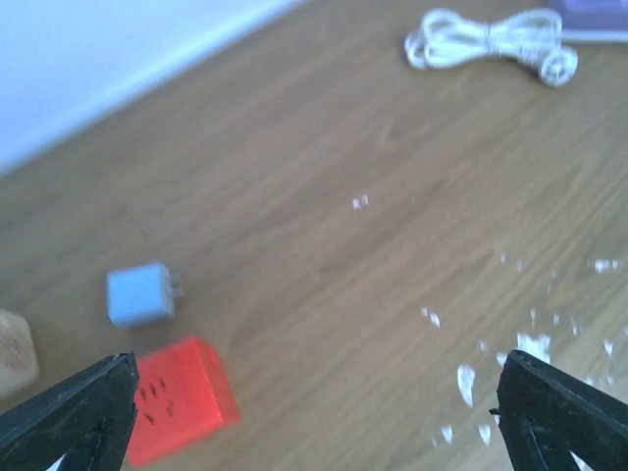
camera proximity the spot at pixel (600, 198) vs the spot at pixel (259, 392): the spot at pixel (259, 392)
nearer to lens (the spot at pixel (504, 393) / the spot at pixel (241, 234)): the spot at pixel (504, 393)
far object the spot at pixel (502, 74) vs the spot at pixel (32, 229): the spot at pixel (502, 74)
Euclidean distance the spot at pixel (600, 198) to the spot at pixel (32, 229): 53.2 cm
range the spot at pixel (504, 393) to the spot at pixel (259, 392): 23.6 cm
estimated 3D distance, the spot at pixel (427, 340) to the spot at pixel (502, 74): 31.2 cm
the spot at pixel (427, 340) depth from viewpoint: 30.7 cm
